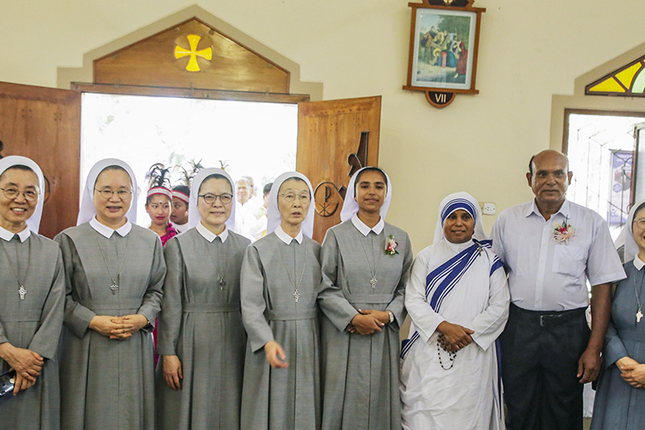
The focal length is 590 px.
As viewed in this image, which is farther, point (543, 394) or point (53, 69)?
point (53, 69)

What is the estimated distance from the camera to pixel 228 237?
335 cm

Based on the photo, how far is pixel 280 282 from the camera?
10.5 ft

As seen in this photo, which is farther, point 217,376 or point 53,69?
point 53,69

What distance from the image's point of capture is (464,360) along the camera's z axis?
315 centimetres

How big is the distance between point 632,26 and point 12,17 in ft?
18.7

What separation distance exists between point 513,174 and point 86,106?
4.98 meters

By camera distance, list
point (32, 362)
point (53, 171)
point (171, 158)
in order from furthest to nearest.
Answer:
point (171, 158) → point (53, 171) → point (32, 362)

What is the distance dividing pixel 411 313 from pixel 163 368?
1.37m

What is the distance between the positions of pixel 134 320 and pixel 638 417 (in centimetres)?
265

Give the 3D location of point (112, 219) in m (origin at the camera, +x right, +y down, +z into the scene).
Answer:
(-1.09, 0.03, 3.10)

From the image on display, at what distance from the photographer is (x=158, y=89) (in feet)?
17.9

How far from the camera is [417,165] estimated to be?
5564 millimetres

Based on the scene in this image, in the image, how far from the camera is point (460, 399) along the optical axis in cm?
312

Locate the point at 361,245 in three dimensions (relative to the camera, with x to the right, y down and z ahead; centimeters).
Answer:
(22, 17, 332)

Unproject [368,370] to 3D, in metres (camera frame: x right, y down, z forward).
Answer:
(0.25, 0.86, 3.20)

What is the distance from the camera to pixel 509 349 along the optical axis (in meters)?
3.35

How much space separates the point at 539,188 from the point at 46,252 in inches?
106

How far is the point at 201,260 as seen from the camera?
321 centimetres

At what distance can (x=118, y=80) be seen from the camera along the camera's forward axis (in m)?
5.43

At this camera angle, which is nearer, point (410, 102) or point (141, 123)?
point (410, 102)

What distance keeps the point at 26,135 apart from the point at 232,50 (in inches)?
75.6

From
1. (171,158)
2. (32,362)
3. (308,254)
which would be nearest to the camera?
(32,362)
